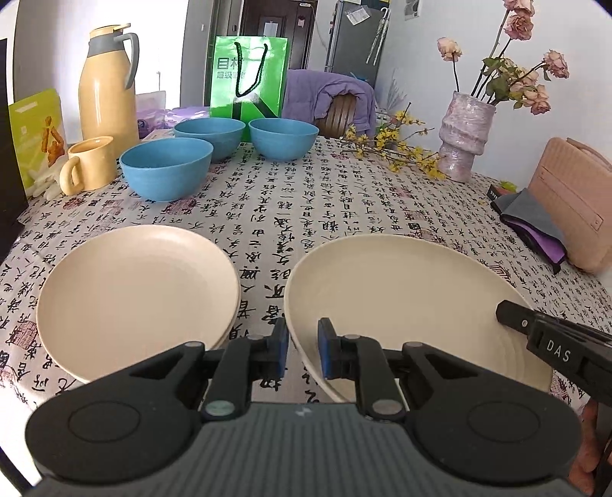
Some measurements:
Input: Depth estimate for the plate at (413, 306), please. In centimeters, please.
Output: 21.7 cm
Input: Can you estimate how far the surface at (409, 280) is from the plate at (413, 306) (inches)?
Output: 0.9 in
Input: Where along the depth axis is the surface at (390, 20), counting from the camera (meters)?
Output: 2.158 m
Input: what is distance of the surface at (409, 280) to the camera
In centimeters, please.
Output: 22.9 cm
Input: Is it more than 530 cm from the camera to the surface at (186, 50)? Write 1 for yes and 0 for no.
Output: 0
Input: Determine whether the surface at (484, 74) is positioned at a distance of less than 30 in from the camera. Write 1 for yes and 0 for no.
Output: 1
